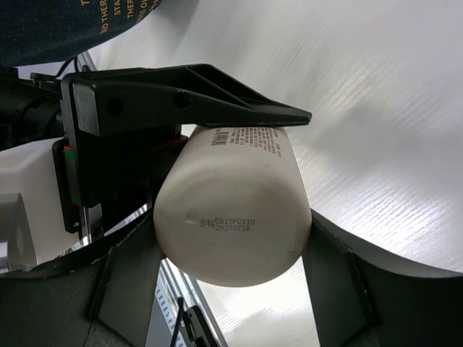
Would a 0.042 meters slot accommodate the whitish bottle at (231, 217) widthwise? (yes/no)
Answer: No
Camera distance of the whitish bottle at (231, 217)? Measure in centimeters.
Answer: Around 10.9 centimeters
